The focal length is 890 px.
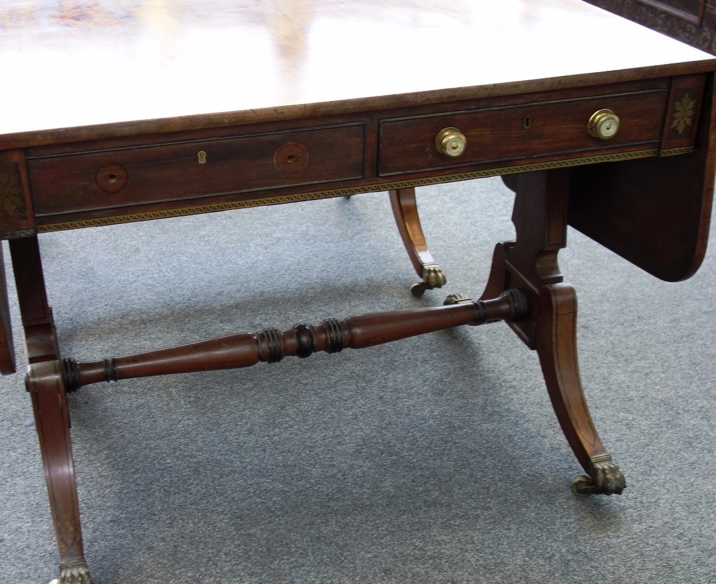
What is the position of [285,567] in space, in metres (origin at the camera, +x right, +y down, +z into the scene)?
(-0.13, 0.50, 1.63)

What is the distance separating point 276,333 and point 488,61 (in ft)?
2.31

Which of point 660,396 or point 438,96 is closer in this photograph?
point 438,96

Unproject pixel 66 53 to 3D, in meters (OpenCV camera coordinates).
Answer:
(-0.50, -0.41, 1.52)

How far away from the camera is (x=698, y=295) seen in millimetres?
2529

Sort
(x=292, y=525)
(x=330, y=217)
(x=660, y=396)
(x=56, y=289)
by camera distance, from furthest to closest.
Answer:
(x=330, y=217) > (x=56, y=289) > (x=660, y=396) > (x=292, y=525)

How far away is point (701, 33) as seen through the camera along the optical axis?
3.59 m

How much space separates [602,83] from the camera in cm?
146

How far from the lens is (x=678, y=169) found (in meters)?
1.65

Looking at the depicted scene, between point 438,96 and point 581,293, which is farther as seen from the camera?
point 581,293

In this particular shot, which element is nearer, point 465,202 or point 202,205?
point 202,205

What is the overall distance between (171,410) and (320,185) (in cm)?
86

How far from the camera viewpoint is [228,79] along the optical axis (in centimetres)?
141

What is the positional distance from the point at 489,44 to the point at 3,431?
52.0 inches

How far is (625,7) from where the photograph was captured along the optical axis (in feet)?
12.9

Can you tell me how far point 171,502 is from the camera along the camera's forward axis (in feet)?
5.83

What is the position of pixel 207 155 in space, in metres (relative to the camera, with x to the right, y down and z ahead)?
(-0.22, -0.20, 1.33)

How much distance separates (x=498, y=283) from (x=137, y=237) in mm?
1256

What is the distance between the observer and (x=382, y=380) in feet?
7.11

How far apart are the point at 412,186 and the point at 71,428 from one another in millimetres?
1024

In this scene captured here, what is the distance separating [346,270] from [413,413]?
70 centimetres

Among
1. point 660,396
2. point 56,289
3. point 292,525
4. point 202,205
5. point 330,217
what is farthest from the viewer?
point 330,217

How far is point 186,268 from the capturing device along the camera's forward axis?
2.64 meters
